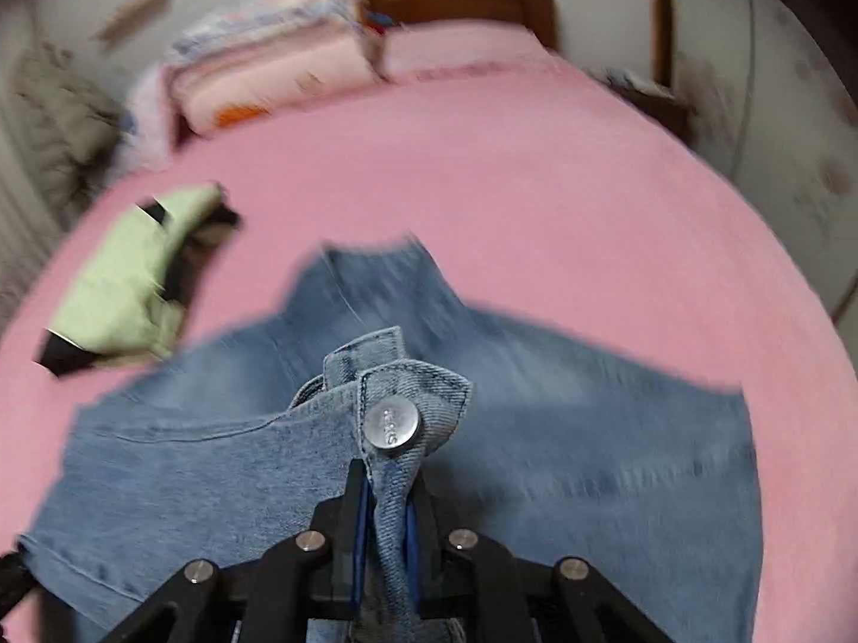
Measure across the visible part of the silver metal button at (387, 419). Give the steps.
True size ≈ 1.5 cm
Opposite edges: (375, 404), (407, 444)
Size in the image = sqrt((407 - 375)^2 + (444 - 404)^2) = 51 px
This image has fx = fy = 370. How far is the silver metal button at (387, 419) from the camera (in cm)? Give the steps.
Distance = focal length * true size / size in the image = 370 * 1.5 / 51 = 10.9 cm
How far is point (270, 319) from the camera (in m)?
0.323
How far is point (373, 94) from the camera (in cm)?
79.0
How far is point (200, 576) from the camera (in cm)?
6.3
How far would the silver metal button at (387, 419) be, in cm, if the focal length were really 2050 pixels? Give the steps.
Distance = focal length * true size / size in the image = 2050 * 1.5 / 51 = 60.3 cm
